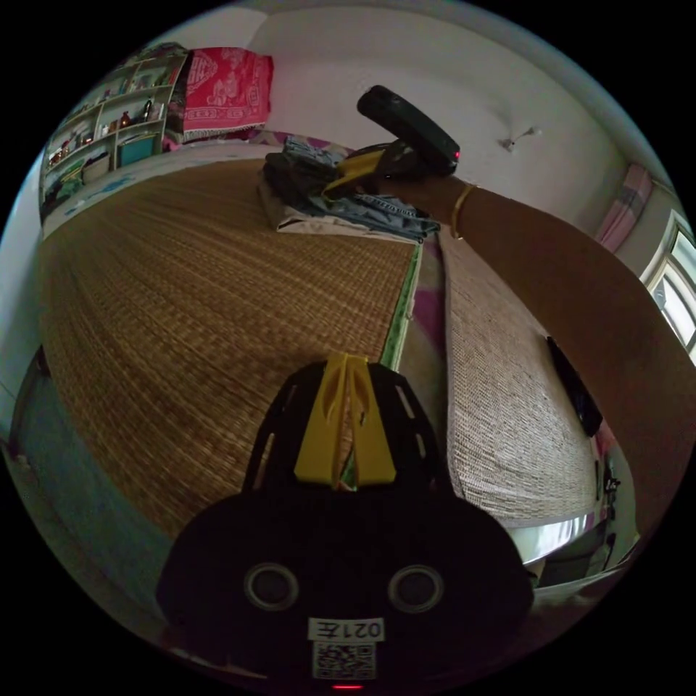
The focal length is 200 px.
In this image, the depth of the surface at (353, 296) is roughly 30.2 cm.
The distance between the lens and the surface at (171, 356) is 15.6 cm.
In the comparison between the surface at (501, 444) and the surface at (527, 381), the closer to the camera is the surface at (501, 444).
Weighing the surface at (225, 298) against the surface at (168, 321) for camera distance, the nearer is the surface at (168, 321).
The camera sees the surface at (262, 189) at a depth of 36.7 cm.
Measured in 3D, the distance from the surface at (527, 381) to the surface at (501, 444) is 26.2 cm.
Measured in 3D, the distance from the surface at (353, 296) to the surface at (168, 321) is 24.8 cm.
